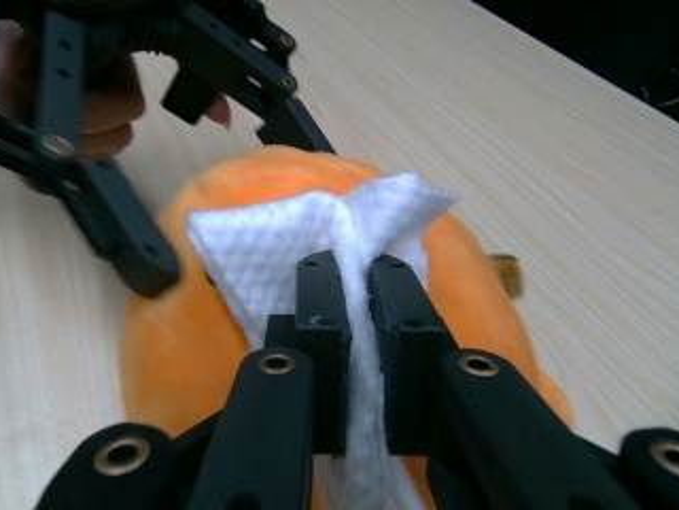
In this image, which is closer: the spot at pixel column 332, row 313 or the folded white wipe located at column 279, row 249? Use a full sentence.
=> Of the spot at pixel column 332, row 313 and the folded white wipe located at column 279, row 249, the lower depth value goes to the spot at pixel column 332, row 313.
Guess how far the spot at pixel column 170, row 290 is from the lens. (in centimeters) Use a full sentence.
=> Along the camera's viewing axis, the spot at pixel column 170, row 290 is 11.1 centimetres out.
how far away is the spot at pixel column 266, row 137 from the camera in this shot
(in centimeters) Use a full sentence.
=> The z-distance from the camera to the spot at pixel column 266, row 137 is 18.8 centimetres.
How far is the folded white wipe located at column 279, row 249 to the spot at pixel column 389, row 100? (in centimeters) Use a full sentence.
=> A straight line from the folded white wipe located at column 279, row 249 to the spot at pixel column 389, row 100 would be 32.6 centimetres long.
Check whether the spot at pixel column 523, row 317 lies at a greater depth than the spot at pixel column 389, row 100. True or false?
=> False.
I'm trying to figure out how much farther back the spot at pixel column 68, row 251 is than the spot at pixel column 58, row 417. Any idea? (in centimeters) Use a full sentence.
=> In this image, the spot at pixel column 68, row 251 is behind the spot at pixel column 58, row 417 by roughly 5.4 centimetres.
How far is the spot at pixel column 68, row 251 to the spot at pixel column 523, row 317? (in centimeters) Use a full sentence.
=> The distance of the spot at pixel column 68, row 251 from the spot at pixel column 523, row 317 is about 24.5 centimetres.
